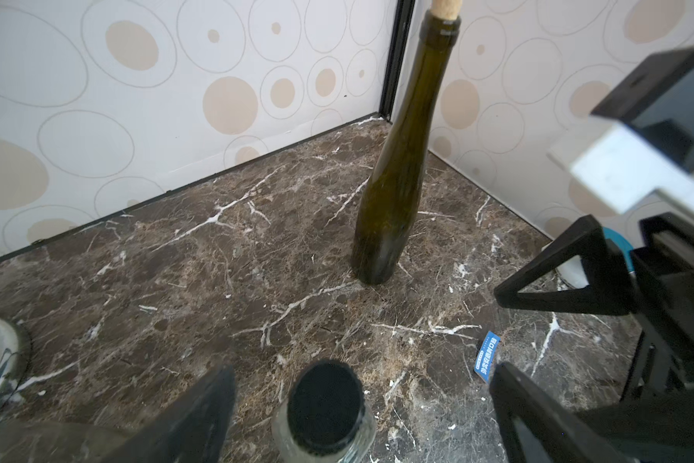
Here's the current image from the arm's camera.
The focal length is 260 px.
Q: How far does the TCP still need to travel forward to reach the level of the blue label?
A: 8 inches more.
Q: What lateral correction lines the TCP up with the blue label?
A: For the blue label: 7 inches right.
Q: How far is it from the fingertips to the corked dark green bottle?
A: Distance is 9 inches.
